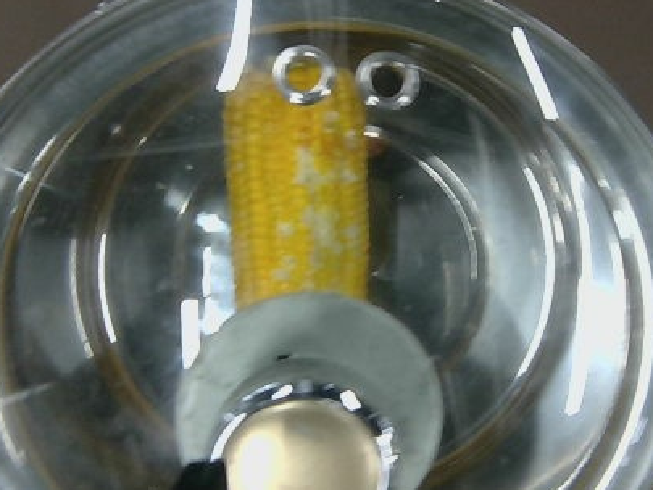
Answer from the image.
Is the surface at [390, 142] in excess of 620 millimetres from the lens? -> No
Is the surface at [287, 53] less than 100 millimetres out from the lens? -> No
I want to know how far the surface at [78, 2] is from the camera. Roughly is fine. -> 341 millimetres
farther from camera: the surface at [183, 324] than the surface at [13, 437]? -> Yes
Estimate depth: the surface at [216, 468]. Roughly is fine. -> 145 millimetres
